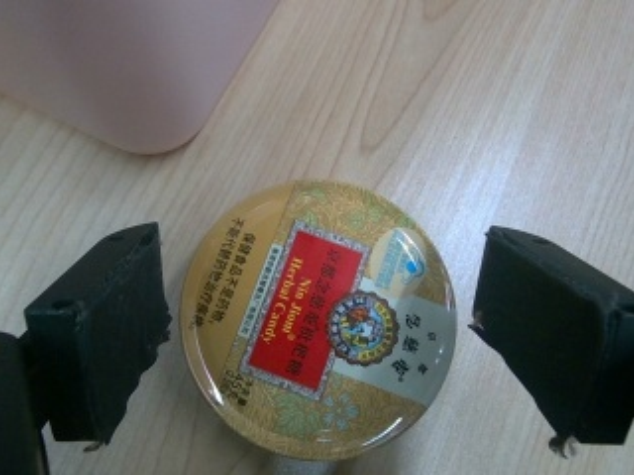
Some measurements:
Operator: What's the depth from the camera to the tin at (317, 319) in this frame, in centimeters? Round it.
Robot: Roughly 11 cm.
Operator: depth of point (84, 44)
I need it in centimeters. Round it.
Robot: It's roughly 9 cm from the lens.
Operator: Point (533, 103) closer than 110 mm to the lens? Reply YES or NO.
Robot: NO
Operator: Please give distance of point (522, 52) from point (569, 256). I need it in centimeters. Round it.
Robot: Roughly 11 cm in a straight line.
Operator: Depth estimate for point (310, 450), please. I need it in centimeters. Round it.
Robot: 10 cm, roughly.
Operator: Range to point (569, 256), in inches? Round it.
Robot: Around 3 in.
